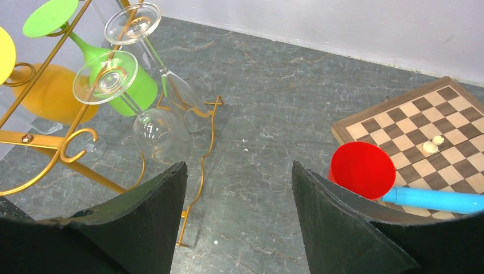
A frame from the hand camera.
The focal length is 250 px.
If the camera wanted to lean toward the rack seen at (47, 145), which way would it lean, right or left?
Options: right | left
left
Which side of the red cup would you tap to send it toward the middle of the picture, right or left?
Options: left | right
right
